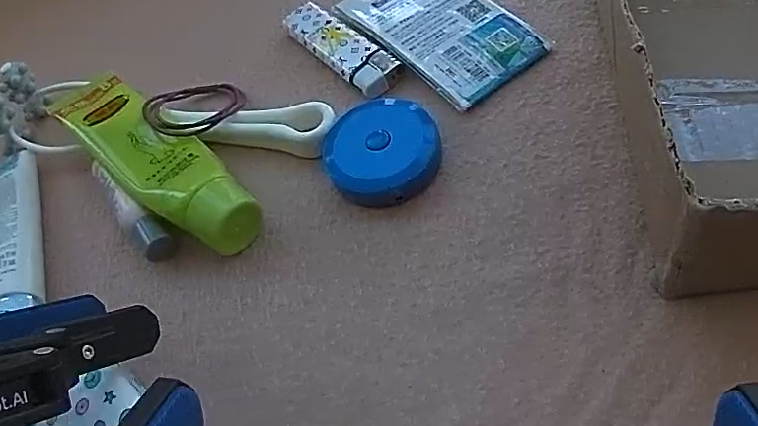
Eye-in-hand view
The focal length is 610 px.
If the left and right halves of the photo were swapped, would the green tube end up in the left half? -> No
A puck slides from the green tube horizontally toward the right border of the image. Will it go over the image's central vertical line? -> Yes
